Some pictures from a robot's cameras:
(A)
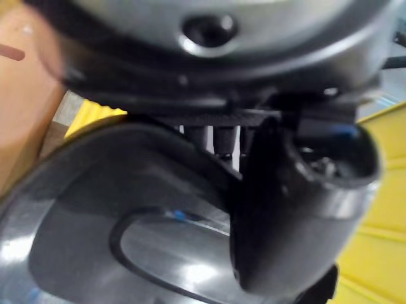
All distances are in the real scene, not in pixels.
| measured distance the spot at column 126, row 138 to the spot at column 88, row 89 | 19 mm. |
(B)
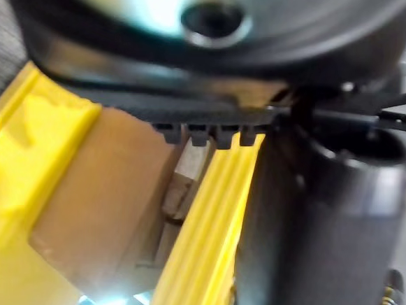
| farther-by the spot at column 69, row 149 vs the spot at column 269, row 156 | 515 mm. |
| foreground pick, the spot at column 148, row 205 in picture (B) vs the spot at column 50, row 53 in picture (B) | The spot at column 50, row 53 in picture (B). |
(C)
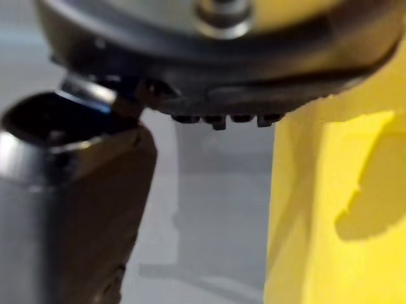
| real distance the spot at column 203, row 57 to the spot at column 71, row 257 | 60 mm. |
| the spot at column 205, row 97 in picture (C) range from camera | 60 mm. |
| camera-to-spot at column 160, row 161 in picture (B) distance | 470 mm. |
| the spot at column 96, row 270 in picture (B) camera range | 435 mm. |
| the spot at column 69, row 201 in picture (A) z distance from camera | 81 mm. |
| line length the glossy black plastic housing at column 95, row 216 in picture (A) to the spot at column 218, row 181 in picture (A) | 58 mm. |
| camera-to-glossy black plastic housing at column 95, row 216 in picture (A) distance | 87 mm. |
